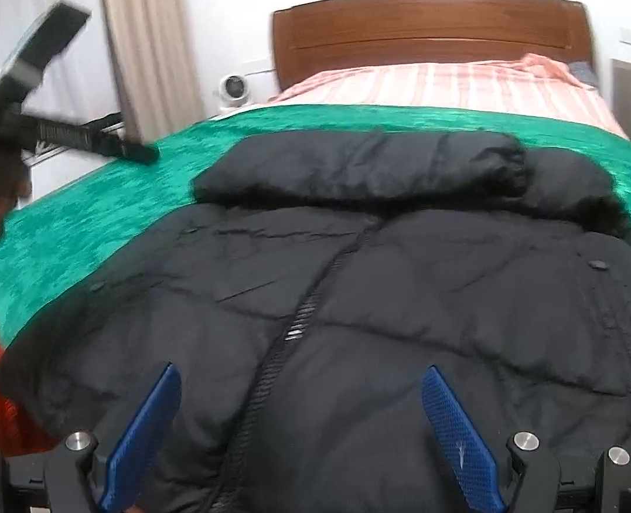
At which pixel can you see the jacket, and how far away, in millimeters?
[383,306], 180 millimeters

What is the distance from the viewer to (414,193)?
0.327 m

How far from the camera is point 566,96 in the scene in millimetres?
1199

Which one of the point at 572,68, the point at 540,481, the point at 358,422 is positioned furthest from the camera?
the point at 572,68

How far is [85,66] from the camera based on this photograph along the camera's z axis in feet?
6.762

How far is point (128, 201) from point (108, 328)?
0.415 m

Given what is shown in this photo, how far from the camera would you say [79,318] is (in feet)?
0.792

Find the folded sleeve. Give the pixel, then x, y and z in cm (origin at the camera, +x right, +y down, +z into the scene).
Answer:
(365, 172), at (5.2, -8.7, 36.4)

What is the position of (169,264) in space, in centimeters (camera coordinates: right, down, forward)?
(-12.3, 0.6, 28.8)

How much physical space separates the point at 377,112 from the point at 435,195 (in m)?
0.841

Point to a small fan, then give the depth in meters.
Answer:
[234,92], 2.267 meters

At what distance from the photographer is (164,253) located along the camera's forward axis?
0.312 meters

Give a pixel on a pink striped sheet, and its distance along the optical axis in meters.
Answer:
(442, 84), 1.418 meters

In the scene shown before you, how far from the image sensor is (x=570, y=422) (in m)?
0.109

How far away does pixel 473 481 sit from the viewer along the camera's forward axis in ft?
0.224

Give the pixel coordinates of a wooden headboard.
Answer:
[430,31]

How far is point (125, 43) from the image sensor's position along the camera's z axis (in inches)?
71.57

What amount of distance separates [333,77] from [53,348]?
1.927 meters

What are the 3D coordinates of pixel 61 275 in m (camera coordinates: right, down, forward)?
(-0.305, 0.021, 0.358)

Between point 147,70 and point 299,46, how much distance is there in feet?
3.420

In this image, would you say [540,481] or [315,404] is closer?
[540,481]

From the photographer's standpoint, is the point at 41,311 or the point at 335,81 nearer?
the point at 41,311
